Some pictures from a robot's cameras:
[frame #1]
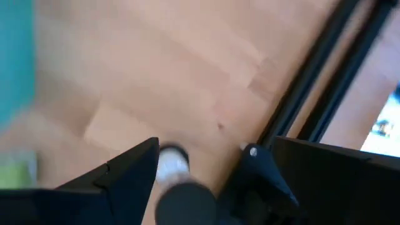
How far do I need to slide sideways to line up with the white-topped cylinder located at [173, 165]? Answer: It comes to 3.7 cm to the left.
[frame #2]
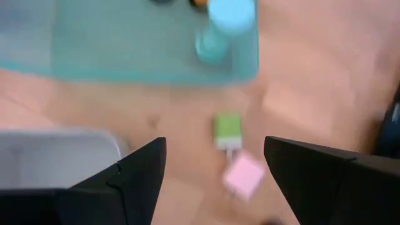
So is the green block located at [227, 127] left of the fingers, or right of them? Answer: The answer is right.
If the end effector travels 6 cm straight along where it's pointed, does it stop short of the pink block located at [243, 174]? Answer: yes
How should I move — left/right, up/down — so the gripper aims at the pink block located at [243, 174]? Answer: Correction is 4.3 cm to the right and 10.3 cm down.
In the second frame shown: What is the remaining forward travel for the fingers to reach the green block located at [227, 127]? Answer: 12.6 cm more.
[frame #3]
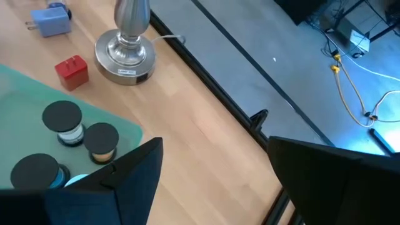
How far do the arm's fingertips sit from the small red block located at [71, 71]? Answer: My estimate: 35.1 cm.
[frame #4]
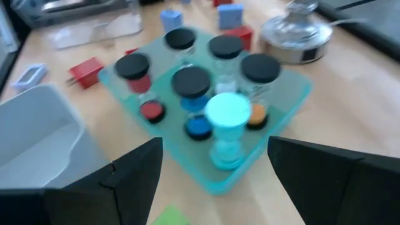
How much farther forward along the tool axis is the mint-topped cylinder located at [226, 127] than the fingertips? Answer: Around 7.6 cm to go.
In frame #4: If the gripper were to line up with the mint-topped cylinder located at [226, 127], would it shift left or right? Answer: Confirmed: right.
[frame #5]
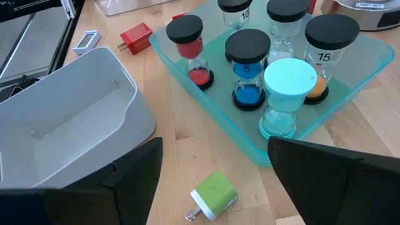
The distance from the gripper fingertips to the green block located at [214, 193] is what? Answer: Roughly 11.1 cm.
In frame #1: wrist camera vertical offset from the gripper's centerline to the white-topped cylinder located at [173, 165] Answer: About 6.7 cm down.
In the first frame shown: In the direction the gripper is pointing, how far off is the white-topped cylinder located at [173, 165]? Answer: 7.7 cm more.
